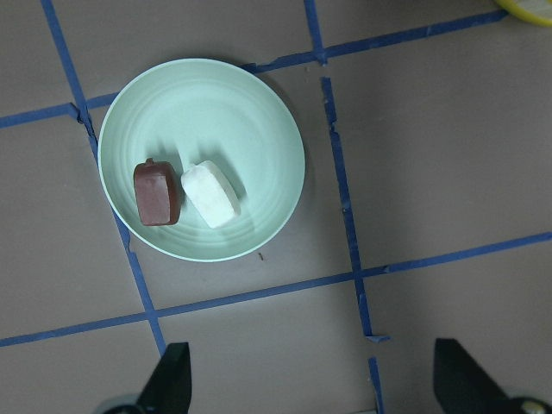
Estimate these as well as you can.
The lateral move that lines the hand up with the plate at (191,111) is 3.9 in left.
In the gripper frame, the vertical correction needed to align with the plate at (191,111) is 4.9 in up.
